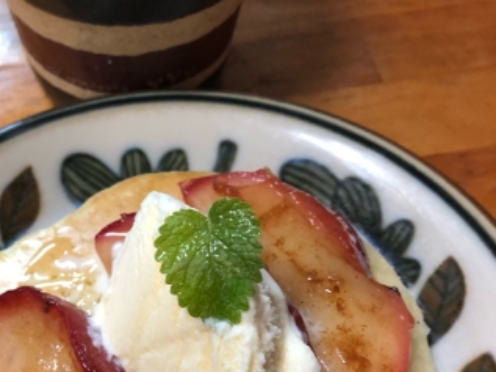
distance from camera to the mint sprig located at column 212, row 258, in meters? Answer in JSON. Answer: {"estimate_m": 0.209}
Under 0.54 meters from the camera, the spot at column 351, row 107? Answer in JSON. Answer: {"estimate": true}
